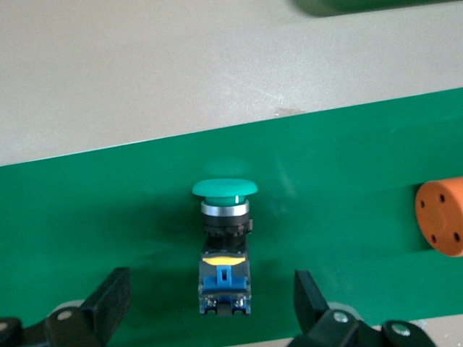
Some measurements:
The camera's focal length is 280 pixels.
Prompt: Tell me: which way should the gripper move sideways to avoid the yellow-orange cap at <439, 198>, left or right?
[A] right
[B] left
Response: B

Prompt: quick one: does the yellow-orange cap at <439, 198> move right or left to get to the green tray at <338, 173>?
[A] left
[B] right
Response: A

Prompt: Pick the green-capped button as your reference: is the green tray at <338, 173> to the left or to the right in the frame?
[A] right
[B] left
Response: A

